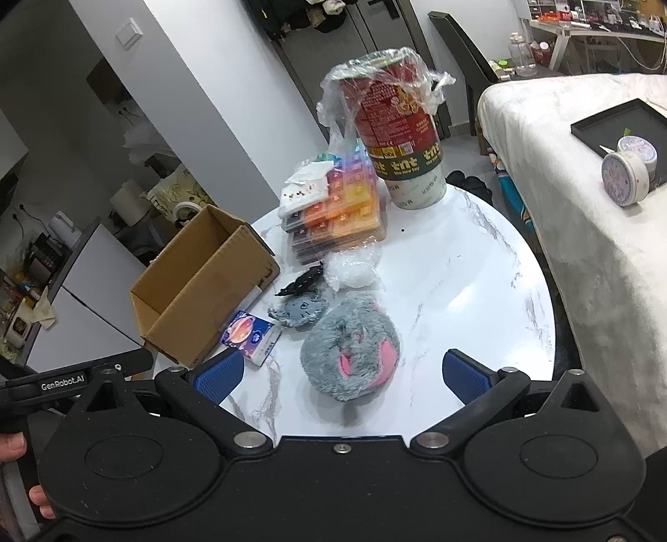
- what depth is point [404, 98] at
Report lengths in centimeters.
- 29.7 centimeters.
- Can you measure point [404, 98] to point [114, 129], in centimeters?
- 220.5 centimeters.
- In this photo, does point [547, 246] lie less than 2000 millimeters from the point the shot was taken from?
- Yep.
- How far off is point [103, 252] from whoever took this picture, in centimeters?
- 142.3 centimeters.
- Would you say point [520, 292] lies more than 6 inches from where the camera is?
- Yep.
